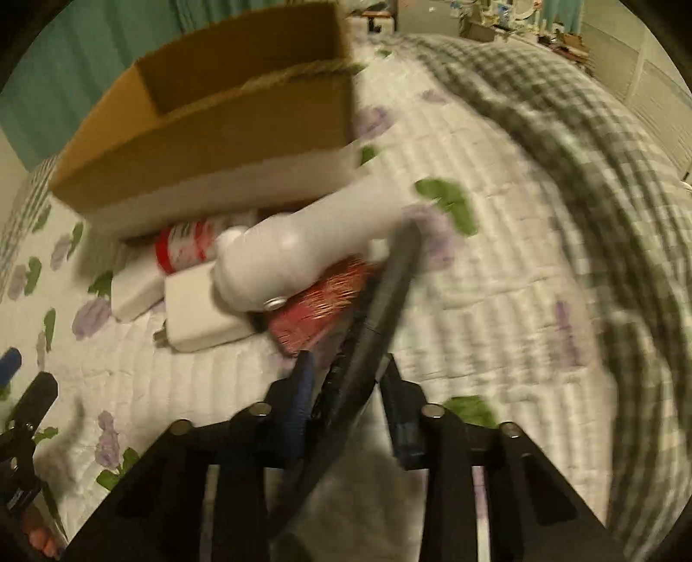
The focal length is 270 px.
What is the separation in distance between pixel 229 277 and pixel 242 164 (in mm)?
64

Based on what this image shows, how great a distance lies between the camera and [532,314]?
13.4 cm

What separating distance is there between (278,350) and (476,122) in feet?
0.831

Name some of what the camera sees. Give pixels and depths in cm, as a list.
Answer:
- open cardboard box (207,129): 10.1 cm
- black remote control (381,312): 11.2 cm
- red packet (320,312): 15.6 cm

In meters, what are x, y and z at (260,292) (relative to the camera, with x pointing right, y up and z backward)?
(-0.045, -0.001, -0.136)

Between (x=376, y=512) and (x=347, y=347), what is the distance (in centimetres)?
9.4

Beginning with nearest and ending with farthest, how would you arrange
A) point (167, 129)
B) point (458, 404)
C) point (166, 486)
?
point (166, 486) < point (167, 129) < point (458, 404)

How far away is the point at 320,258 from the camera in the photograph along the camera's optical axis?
0.137 m

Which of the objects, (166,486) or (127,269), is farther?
(127,269)

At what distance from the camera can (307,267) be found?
13.6 cm

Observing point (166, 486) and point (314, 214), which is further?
point (314, 214)

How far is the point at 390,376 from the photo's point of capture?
0.319 feet

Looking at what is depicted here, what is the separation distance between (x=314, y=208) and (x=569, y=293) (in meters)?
0.171

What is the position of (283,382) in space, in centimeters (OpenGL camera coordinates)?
(-2.3, -3.4, -9.2)

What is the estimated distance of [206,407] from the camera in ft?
0.451

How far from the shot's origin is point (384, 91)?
22.3 cm

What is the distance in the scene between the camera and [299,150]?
0.426 ft

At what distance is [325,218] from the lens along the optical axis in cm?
13.5
